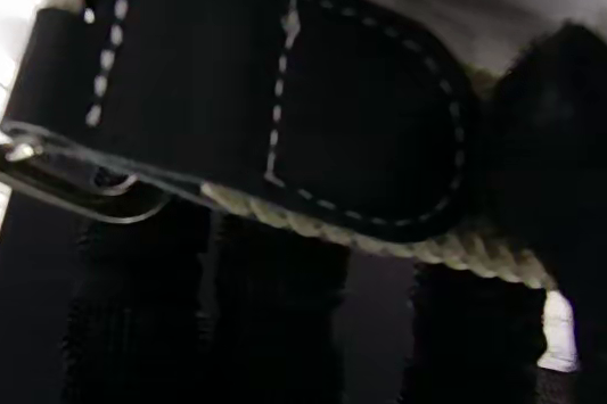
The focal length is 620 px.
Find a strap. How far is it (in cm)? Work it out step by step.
Location: (231, 77)
Edge pixels: (51, 8), (470, 144)
Apparent size = √((470 − 51)² + (144 − 8)²) = 441 px
True size ≈ 5.7 cm
Distance = focal length × true size ÷ apparent size = 620 × 5.7 ÷ 441 = 8.0 cm
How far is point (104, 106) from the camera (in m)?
0.069
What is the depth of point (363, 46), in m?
0.083
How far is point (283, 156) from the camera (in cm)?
7.7
